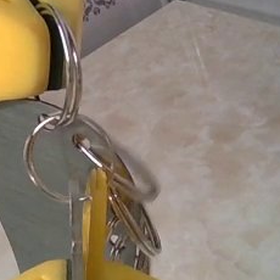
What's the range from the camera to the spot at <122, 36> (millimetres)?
840 mm
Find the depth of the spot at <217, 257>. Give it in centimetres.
44.0 cm
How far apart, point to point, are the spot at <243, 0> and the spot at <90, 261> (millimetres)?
762 mm
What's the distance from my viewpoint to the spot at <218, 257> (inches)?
17.3 in
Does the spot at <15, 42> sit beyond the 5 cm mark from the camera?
yes
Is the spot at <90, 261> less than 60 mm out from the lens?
no
